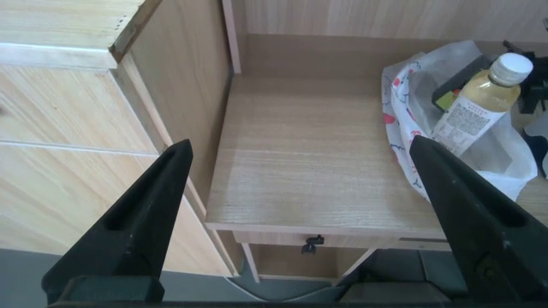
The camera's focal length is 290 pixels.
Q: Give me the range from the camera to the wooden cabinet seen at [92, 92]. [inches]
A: It's roughly 10.3 inches from the lens.
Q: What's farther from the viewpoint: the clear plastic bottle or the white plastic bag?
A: It would be the white plastic bag.
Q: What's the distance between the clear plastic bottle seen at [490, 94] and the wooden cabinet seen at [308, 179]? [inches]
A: approx 10.4 inches
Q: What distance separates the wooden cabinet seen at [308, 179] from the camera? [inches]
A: About 17.6 inches.
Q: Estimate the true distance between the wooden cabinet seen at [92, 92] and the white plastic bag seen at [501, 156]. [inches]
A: Looks like 21.2 inches.
